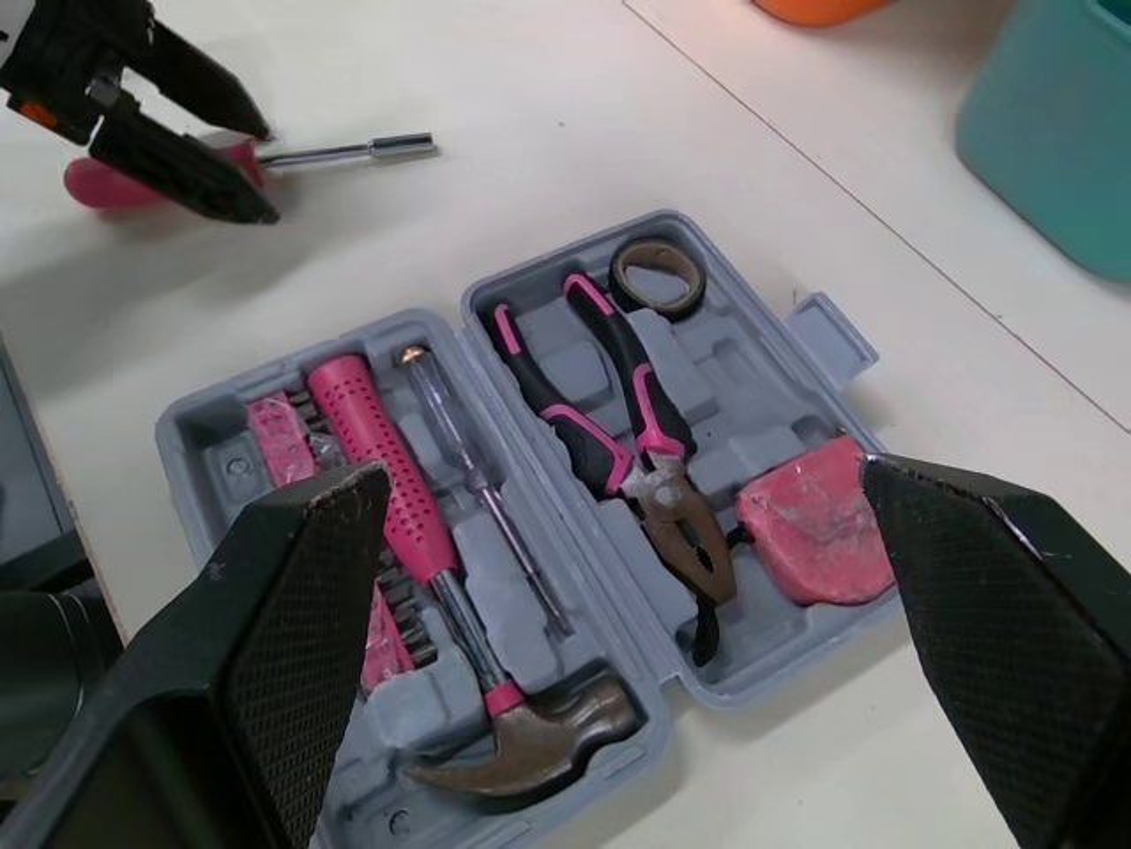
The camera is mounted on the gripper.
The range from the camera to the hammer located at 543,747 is 0.219 metres.
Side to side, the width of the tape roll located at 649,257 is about 0.043 metres.
